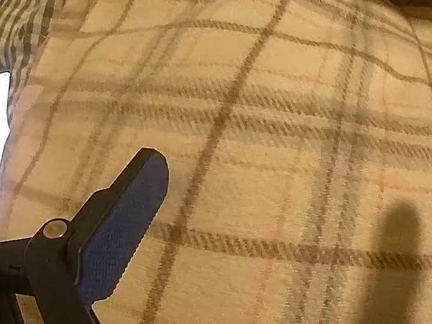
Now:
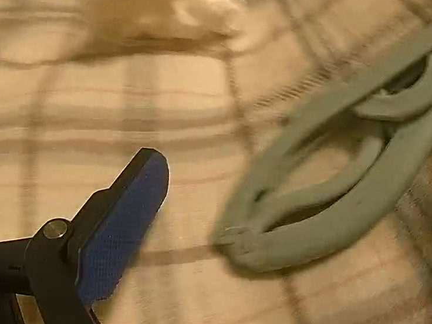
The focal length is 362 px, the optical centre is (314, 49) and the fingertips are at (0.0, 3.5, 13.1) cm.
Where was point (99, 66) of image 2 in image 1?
out of view
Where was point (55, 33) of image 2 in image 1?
[409, 52]
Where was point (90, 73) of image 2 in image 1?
out of view
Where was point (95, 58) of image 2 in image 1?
out of view
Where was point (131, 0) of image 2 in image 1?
out of view
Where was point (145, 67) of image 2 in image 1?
out of view
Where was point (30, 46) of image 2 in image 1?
[393, 56]
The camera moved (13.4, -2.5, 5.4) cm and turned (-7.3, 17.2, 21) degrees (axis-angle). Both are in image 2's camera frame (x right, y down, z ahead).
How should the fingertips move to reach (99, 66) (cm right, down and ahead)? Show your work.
In image 1: out of view, so can't triangulate
Estimated depth ≈ 15.1 cm
Right of the camera ≈ -10.3 cm
Down from the camera ≈ 0.8 cm
From the fingertips = (right, down, depth) - fingertips = (-10.3, 0.8, 15.1) - (0.0, 3.5, 13.1) = (-10.3, -2.7, 2.0) cm
If I closed now, would that point be between the fingertips? no
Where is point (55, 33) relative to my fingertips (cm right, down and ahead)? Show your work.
In image 1: (409, 52)
Lens distortion: too large to triangulate
Estimated depth ≈ 17.2 cm
Right of the camera ≈ -15.2 cm
Down from the camera ≈ -1.0 cm
From the fingertips = (right, down, depth) - fingertips = (-15.2, -1.0, 17.2) - (0.0, 3.5, 13.1) = (-15.2, -4.5, 4.1) cm
If I closed now, would that point be between the fingertips? no
